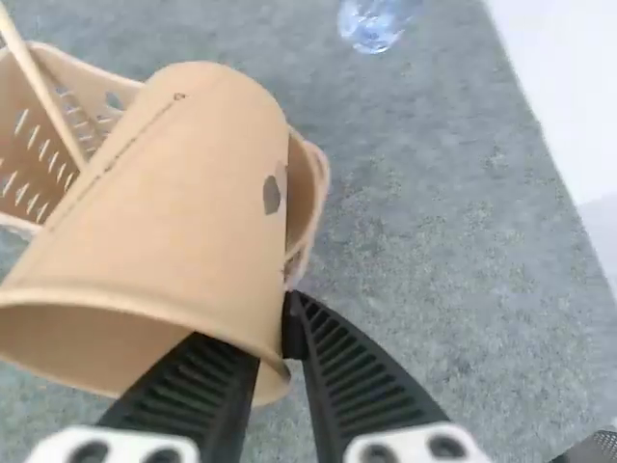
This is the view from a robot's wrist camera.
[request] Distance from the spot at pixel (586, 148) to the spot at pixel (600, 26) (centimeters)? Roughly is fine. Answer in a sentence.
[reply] It's about 12cm.
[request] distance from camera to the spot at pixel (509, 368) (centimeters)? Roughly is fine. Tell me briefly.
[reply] About 39cm from the camera.
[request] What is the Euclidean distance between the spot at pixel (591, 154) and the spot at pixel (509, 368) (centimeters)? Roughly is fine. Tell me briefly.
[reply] Around 24cm.
